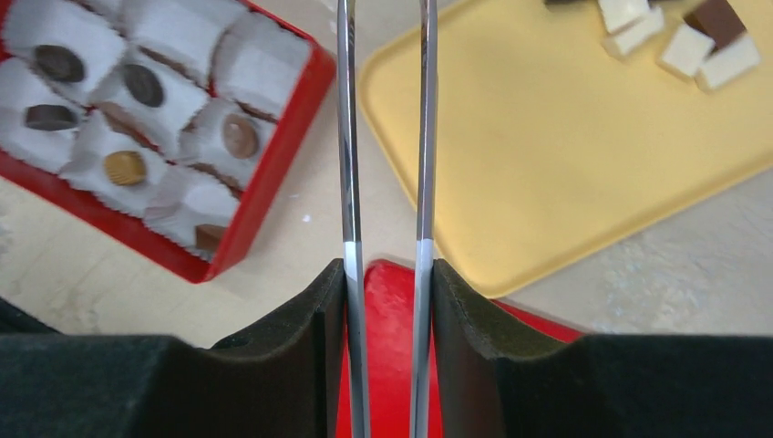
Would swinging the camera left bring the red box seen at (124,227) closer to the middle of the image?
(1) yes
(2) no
1
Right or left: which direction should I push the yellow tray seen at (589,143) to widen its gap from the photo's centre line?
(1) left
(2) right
2
